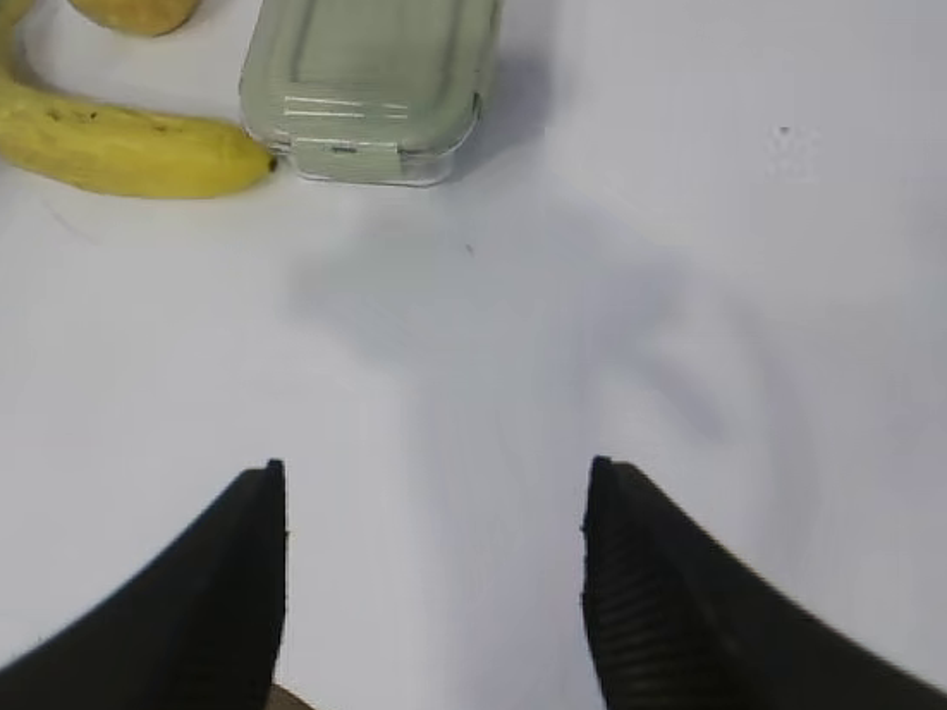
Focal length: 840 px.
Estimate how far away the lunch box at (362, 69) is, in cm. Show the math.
Actual size: about 10.4 cm
Edge pixels: (244, 64), (489, 76)
Size in pixels = sqrt((489 - 244)^2 + (76 - 64)^2) = 245 px
Depth = focal length * actual size / size in pixels = 840 * 10.4 / 245 = 35.7 cm
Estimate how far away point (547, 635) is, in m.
0.31
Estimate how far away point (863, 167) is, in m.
0.37
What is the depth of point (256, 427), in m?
0.35
